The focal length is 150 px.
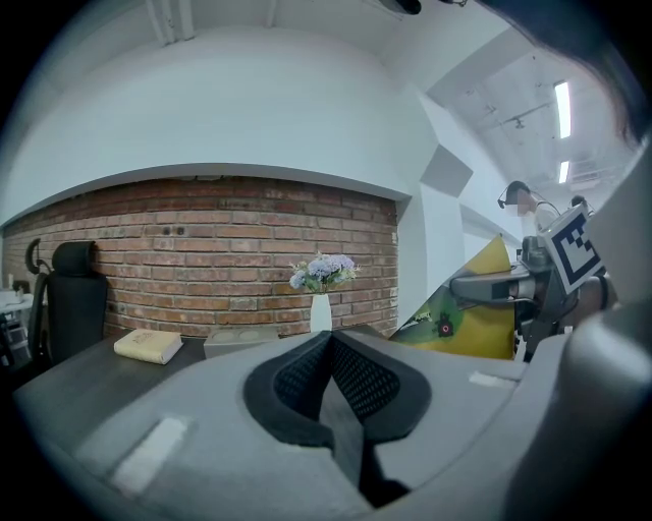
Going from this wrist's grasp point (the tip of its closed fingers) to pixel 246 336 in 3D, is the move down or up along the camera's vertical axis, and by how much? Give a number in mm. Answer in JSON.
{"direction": "down", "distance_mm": 218}

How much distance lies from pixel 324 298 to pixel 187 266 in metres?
0.564

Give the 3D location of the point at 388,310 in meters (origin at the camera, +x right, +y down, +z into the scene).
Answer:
(0.334, 0.306, 0.808)

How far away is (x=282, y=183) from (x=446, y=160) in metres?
0.826

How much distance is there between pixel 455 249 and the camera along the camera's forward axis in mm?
760

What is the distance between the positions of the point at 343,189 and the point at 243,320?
29.93 inches

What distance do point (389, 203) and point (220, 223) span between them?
871 millimetres

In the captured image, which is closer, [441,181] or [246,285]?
[246,285]

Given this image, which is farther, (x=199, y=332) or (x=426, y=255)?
(x=426, y=255)

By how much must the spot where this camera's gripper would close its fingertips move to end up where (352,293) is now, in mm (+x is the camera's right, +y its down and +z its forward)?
(108, 127, 625)

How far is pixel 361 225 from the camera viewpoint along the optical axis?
76.7 centimetres

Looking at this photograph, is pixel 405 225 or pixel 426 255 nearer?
pixel 426 255

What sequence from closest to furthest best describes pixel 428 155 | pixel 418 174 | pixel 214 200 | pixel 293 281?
pixel 293 281 < pixel 214 200 < pixel 428 155 < pixel 418 174

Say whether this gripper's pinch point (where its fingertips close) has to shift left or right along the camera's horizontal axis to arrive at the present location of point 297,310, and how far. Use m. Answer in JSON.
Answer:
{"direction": "left", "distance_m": 0.144}

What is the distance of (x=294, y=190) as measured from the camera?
65.7 cm

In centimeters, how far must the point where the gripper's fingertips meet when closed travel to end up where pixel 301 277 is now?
37.6

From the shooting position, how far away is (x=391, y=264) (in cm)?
82.6

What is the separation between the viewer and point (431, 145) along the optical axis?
566 millimetres

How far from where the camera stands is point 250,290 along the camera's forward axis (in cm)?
57.8

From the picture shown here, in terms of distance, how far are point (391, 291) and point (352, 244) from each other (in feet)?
1.163

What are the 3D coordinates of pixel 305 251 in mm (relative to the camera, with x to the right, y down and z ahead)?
(-105, -22, 664)

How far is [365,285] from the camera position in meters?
0.760

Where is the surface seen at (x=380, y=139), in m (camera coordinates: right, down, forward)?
(0.270, -0.617, 0.673)

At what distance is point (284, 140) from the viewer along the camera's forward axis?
50.6 centimetres

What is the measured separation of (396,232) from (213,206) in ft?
3.064

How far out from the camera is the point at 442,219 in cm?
72.8

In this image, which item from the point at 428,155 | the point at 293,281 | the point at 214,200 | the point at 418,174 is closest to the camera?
the point at 293,281
